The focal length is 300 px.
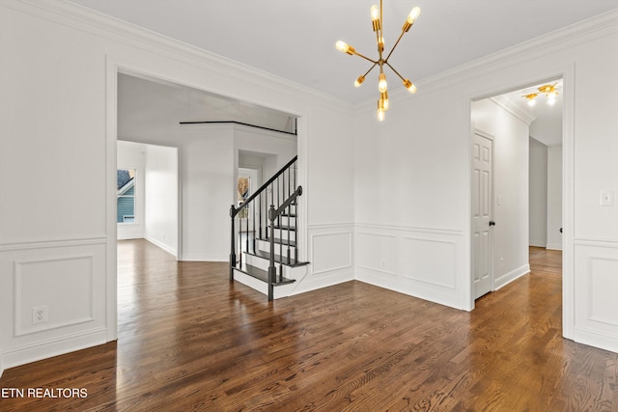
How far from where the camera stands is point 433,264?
147 inches

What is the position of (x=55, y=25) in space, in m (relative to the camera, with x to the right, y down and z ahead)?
(-2.00, -1.42, 2.34)

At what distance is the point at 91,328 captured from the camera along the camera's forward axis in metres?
2.48

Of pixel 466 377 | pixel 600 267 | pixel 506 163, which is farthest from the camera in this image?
pixel 506 163

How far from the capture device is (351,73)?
3580 millimetres

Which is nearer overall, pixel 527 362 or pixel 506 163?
pixel 527 362

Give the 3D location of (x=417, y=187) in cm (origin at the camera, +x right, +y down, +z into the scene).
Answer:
(143, -24, 390)

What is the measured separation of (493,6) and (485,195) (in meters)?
2.33

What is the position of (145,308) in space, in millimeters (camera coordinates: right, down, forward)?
(-1846, 1154, 3342)

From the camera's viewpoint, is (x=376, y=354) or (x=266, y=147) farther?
(x=266, y=147)

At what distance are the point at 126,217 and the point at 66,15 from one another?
28.3 ft

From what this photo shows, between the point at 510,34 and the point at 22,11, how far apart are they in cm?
403

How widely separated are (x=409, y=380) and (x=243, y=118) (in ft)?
19.7

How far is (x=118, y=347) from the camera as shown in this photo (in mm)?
2447

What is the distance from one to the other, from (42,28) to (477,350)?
169 inches

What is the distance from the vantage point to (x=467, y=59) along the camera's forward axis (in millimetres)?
3211

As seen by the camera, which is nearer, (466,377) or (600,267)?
(466,377)

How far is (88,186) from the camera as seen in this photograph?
2.47 meters

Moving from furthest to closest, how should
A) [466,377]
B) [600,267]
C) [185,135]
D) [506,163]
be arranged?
[185,135], [506,163], [600,267], [466,377]

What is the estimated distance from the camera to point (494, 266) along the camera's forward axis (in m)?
4.14

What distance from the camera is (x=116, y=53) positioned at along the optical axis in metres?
2.61

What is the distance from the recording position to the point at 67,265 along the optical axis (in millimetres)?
2391

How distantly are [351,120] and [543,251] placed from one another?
6.18 metres
